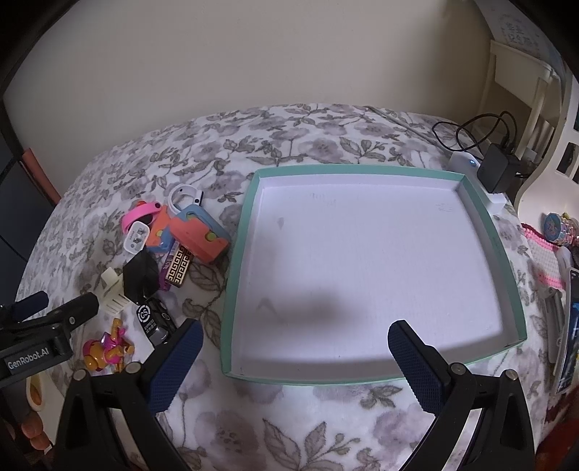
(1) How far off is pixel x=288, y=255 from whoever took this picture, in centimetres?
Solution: 22.6
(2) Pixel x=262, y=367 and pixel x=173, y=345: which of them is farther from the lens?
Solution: pixel x=262, y=367
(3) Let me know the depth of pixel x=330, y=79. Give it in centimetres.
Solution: 38.3
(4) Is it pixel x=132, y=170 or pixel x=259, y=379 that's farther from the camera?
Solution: pixel x=132, y=170
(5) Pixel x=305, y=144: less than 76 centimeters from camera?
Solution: yes
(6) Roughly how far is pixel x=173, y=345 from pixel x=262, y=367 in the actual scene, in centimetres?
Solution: 11.3
